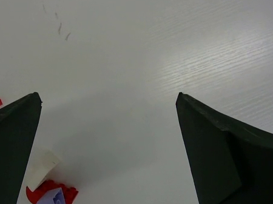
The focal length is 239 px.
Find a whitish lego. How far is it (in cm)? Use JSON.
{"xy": [43, 163], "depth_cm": 31.5}
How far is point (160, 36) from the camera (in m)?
0.333
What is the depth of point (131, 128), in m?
0.325
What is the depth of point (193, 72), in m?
0.324
